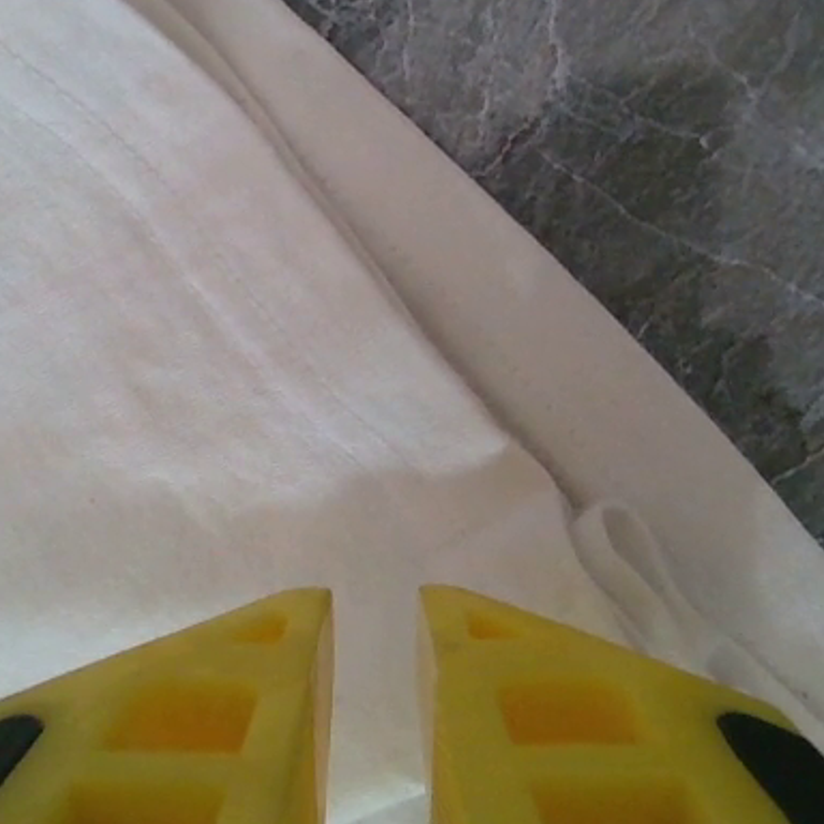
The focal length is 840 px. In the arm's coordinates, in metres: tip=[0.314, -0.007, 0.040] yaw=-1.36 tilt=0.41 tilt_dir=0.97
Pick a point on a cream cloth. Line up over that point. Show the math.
Cream cloth: at (99, 327)
Spot straight below the gripper: (418, 551)
Gap right in the image ≈ -0.045 m
Gap up in the image ≈ 0.029 m
Image right, in the arm's axes = (cos(yaw), sin(yaw)) = (cos(-1.36), sin(-1.36)) = (0.209, -0.978)
Image up, in the arm's axes = (-sin(yaw), cos(yaw)) = (0.978, 0.209)
Move = gap right × image right + gap up × image up = -0.045 × (0.209, -0.978) + 0.029 × (0.978, 0.209) = (0.019, 0.050) m
Goal = tip + move = (0.314, -0.007) + (0.019, 0.050) = (0.333, 0.043) m
Distance to move = √(0.019² + 0.050²) = 0.053 m
Lined up before the move (within 0.02 m)? 0.053 ≥ 0.02, so no
